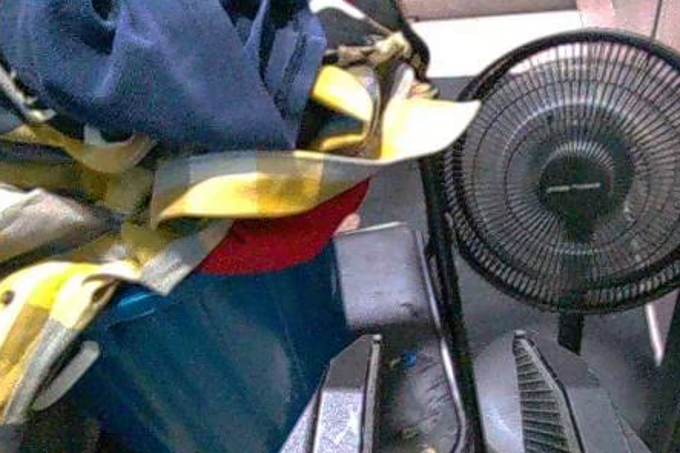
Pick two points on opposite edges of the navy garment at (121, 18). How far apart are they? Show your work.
Real span ≈ 14.9 cm
Edge pixels: (1, 4), (324, 43)
Span in the image = √((324 - 1)² + (43 - 4)²) = 325 px
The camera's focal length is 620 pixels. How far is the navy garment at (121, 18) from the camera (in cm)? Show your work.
Depth = focal length · real span / span in the image = 620 · 14.9 / 325 = 28.4 cm
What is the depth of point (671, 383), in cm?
69.8
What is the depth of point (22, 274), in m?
0.348
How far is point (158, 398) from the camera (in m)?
0.458
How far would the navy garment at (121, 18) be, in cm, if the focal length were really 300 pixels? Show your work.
Depth = focal length · real span / span in the image = 300 · 14.9 / 325 = 13.8 cm
